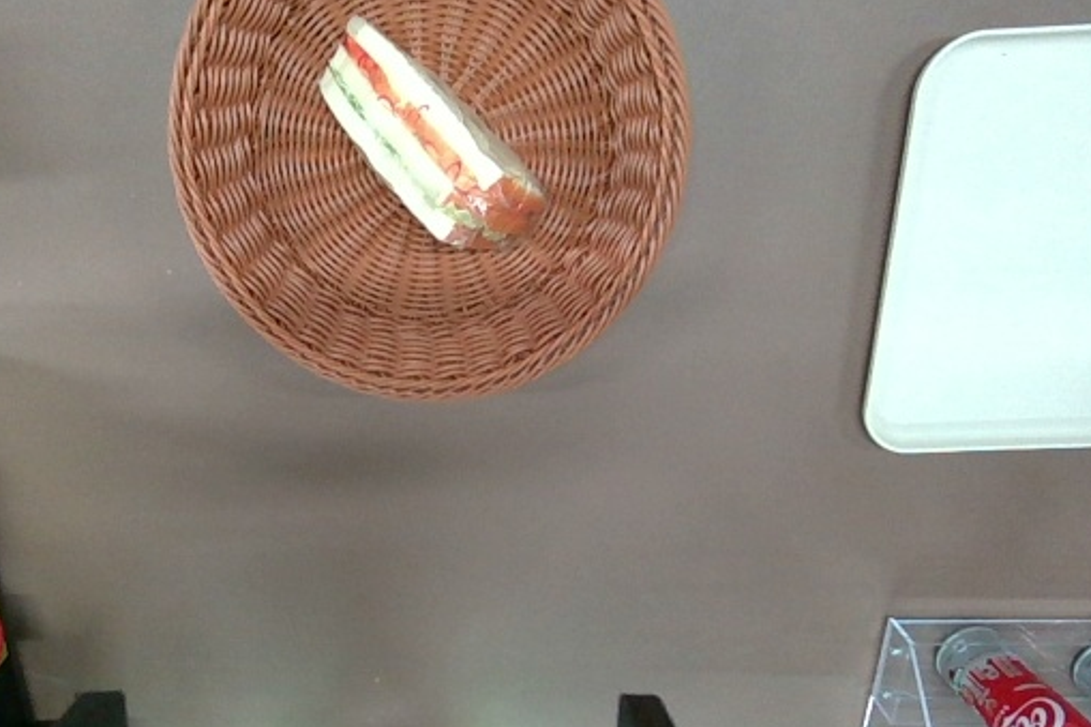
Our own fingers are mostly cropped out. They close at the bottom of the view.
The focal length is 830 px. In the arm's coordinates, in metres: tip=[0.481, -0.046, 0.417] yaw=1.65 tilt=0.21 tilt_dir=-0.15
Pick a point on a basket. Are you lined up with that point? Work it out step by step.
Basket: pixel (264, 258)
Spot straight below the gripper: (446, 296)
Gap right in the image ≈ -0.113 m
Gap up in the image ≈ 0.028 m
Image right, in the arm's axes = (cos(yaw), sin(yaw)) = (cos(1.65), sin(1.65)) = (-0.079, 0.997)
Image up, in the arm's axes = (-sin(yaw), cos(yaw)) = (-0.997, -0.079)
Move = gap right × image right + gap up × image up = -0.113 × (-0.079, 0.997) + 0.028 × (-0.997, -0.079) = (-0.019, -0.115) m
New position = tip + move = (0.481, -0.046) + (-0.019, -0.115) = (0.462, -0.161) m
Length of the move = √((-0.019)² + (-0.115)²) = 0.117 m
Lined up (within 0.02 m)? 0.117 ≥ 0.02, so no
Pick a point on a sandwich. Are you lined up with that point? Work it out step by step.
Sandwich: pixel (427, 134)
Spot straight below the gripper: (446, 296)
Gap right in the image ≈ -0.005 m
Gap up in the image ≈ 0.101 m
Image right, in the arm's axes = (cos(yaw), sin(yaw)) = (cos(1.65), sin(1.65)) = (-0.079, 0.997)
Image up, in the arm's axes = (-sin(yaw), cos(yaw)) = (-0.997, -0.079)
Move = gap right × image right + gap up × image up = -0.005 × (-0.079, 0.997) + 0.101 × (-0.997, -0.079) = (-0.100, -0.013) m
New position = tip + move = (0.481, -0.046) + (-0.100, -0.013) = (0.381, -0.059) m
Length of the move = √((-0.100)² + (-0.013)²) = 0.101 m
Lined up (within 0.02 m)? 0.101 ≥ 0.02, so no
